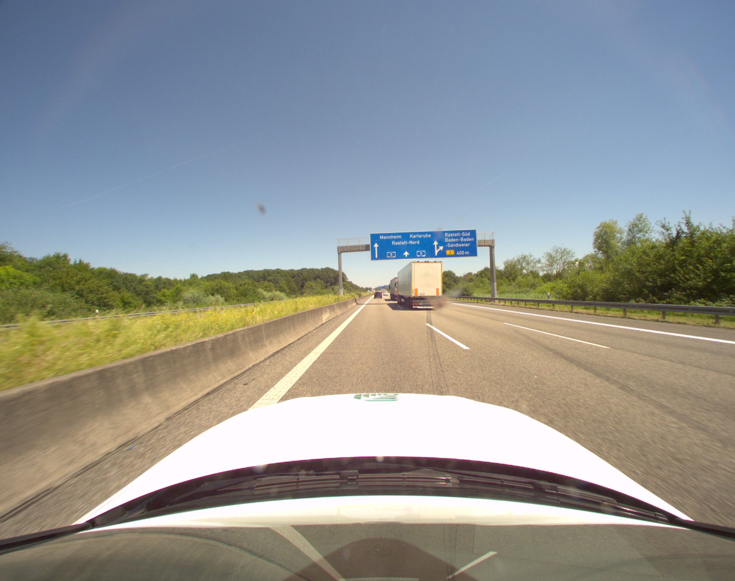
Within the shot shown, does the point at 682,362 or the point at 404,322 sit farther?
the point at 404,322

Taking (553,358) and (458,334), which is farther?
(458,334)

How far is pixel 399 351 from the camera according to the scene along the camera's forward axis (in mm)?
7017

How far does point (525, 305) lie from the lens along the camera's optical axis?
84.4 ft

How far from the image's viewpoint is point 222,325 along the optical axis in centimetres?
582

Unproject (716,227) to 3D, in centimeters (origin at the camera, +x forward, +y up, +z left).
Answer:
(1493, 328, -1866)

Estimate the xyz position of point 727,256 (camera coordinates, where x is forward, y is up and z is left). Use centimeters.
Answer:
(1449, 167, -1868)

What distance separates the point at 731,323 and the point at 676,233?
8314 mm

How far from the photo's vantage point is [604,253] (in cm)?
4700

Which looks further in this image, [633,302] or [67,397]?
[633,302]

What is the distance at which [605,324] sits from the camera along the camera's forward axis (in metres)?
12.2

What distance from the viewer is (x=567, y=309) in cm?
1958

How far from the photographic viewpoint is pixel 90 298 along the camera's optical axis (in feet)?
124

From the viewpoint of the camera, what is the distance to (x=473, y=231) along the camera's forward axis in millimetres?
34526

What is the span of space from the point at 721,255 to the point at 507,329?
14524 millimetres

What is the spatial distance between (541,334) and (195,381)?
32.8 ft

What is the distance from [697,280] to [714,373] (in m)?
15.6

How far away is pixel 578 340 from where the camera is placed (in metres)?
8.39

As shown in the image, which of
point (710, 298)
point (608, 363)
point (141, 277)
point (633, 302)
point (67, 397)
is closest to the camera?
point (67, 397)

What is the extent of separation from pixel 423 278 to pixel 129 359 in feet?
64.6

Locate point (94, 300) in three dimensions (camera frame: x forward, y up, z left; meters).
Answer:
(38.72, -1.67, 39.12)

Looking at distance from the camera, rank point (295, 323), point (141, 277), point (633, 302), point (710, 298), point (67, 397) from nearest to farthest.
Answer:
point (67, 397) < point (295, 323) < point (710, 298) < point (633, 302) < point (141, 277)

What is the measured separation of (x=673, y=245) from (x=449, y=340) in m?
18.5
